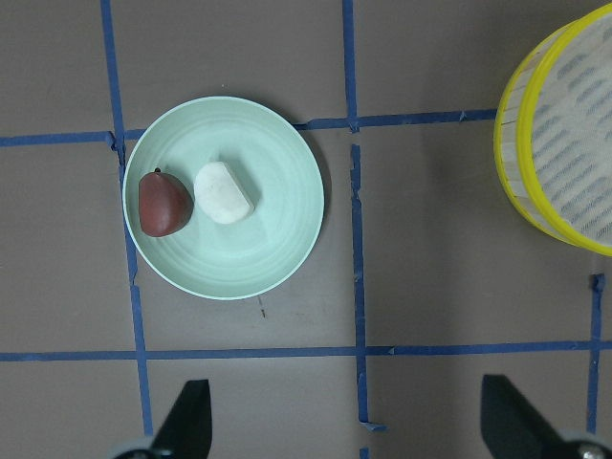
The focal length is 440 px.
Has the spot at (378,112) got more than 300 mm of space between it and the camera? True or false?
True.
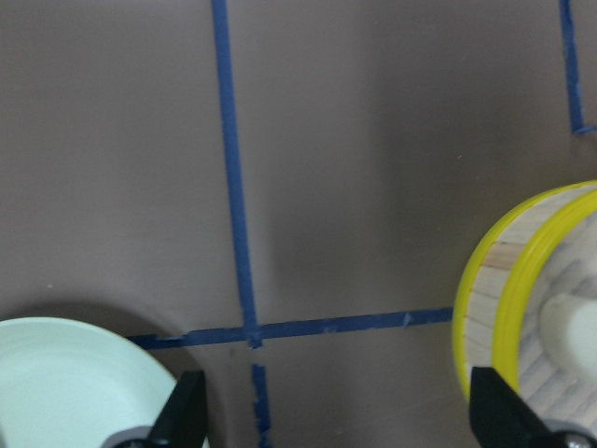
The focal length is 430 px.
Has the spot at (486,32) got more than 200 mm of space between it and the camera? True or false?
True.
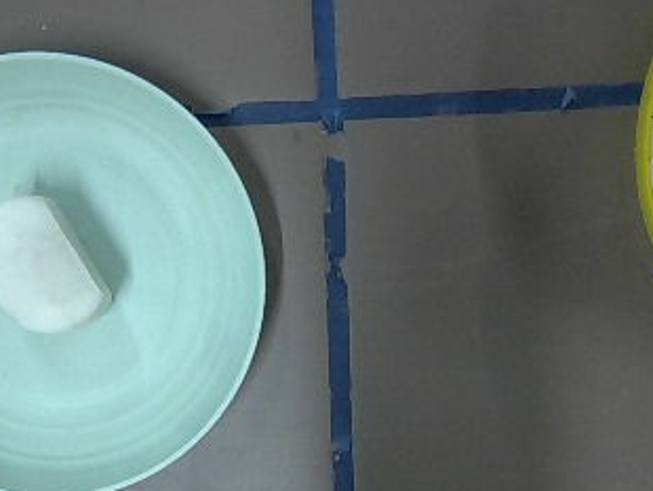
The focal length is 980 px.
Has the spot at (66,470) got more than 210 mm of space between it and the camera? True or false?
True.
